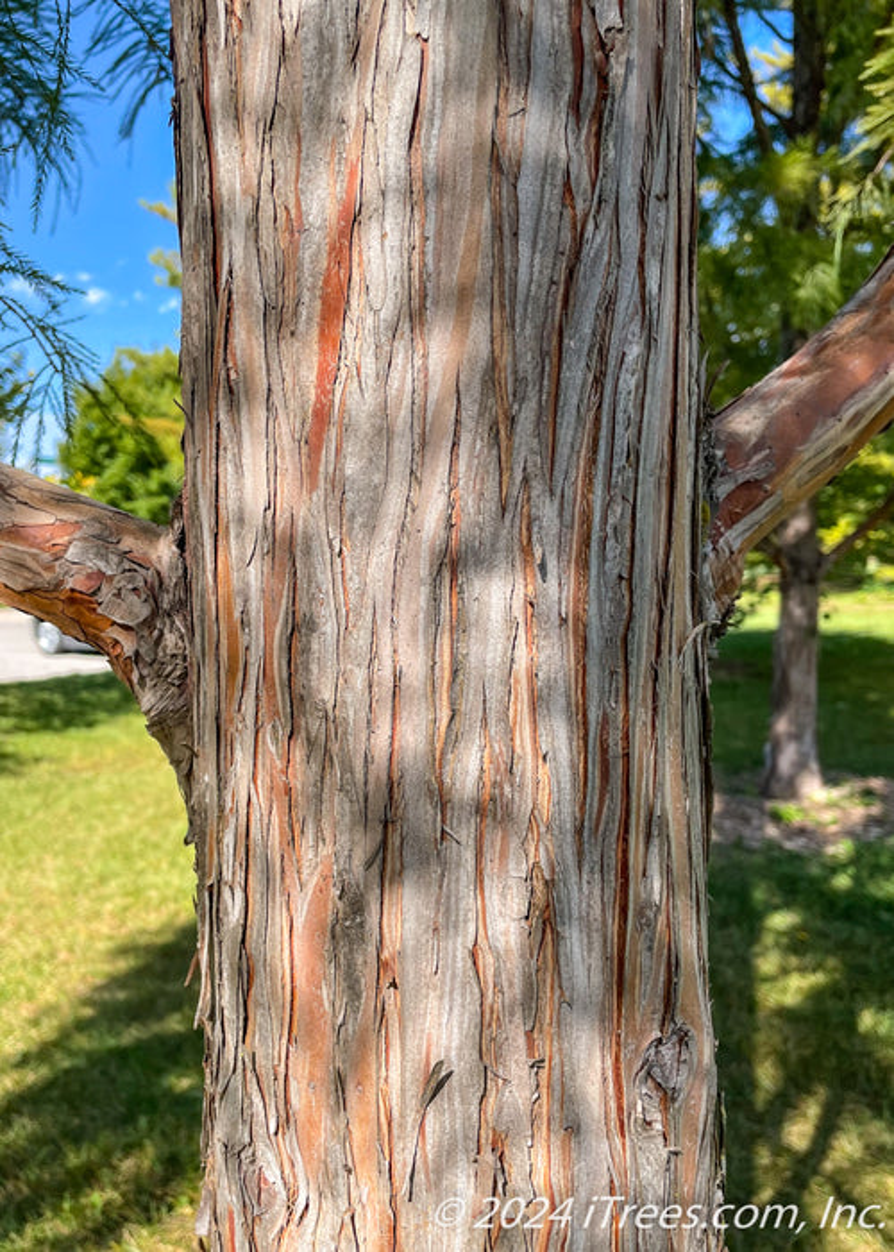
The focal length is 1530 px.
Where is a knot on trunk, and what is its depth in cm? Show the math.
Location: (664, 1075)
Opposite edges: (646, 1129), (683, 1022)
Span in pixels = sqrt((683 - 646)^2 + (1129 - 1022)^2) = 113 px
Actual span ≈ 6.0 cm
Depth = focal length * actual span / span in pixels = 1530 * 6.0 / 113 = 81.2 cm
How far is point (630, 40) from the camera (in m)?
0.792
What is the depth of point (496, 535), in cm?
78.8
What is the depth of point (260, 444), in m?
0.806
